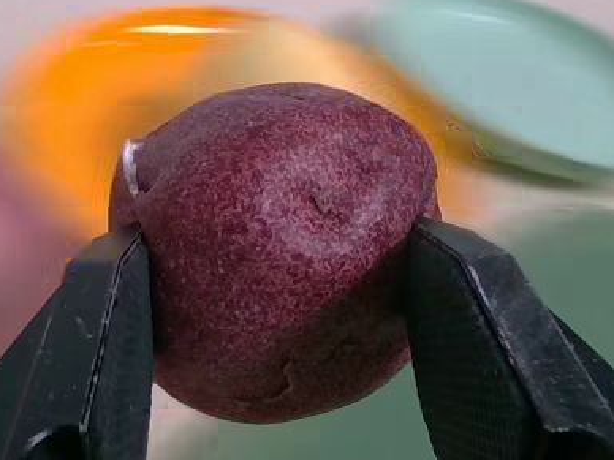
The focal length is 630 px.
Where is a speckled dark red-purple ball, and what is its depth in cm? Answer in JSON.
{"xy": [272, 245], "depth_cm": 8.7}
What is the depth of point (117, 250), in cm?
8.4
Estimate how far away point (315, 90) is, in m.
0.108
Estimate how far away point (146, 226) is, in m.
0.094
